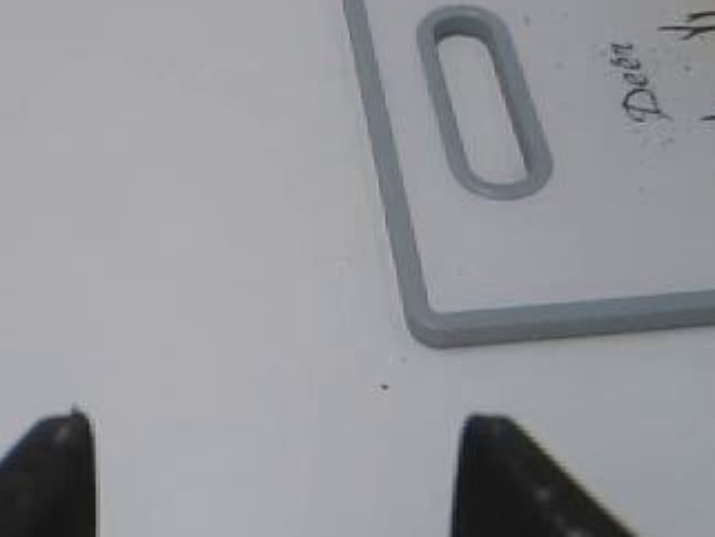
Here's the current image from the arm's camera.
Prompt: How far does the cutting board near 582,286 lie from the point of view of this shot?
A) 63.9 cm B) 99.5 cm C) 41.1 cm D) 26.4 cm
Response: C

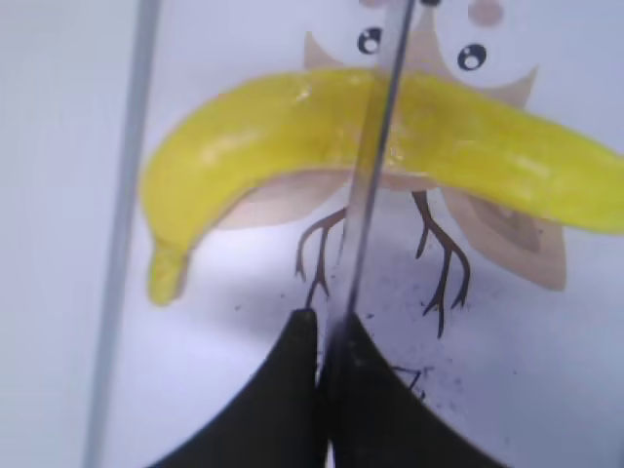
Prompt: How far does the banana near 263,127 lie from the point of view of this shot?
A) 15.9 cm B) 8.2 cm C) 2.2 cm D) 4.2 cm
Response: A

